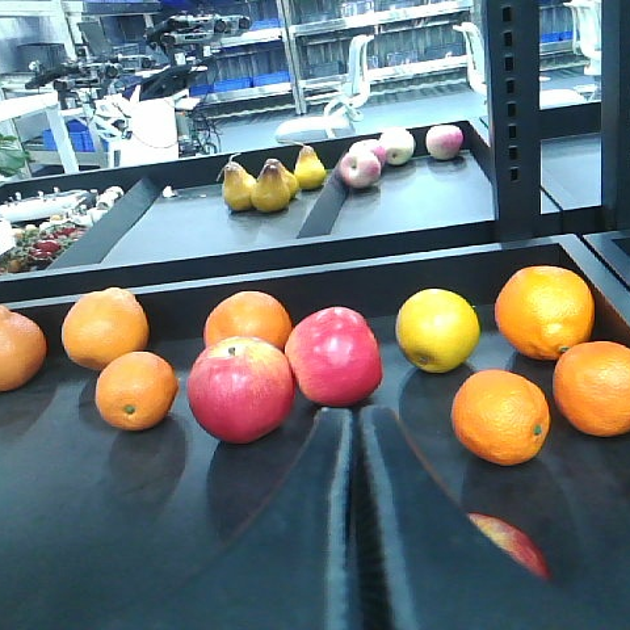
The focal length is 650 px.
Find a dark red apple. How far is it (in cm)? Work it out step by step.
Position in the image: (331, 347)
Opposite edges: (316, 311), (354, 404)
Size in the image = √((354 - 316)² + (404 - 311)²) = 100 px
Physical size ≈ 9.2 cm
Depth = focal length × physical size / size in the image = 650 × 9.2 / 100 = 59.8 cm
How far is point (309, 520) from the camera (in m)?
0.08
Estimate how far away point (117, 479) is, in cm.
57.5
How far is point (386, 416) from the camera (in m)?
0.11
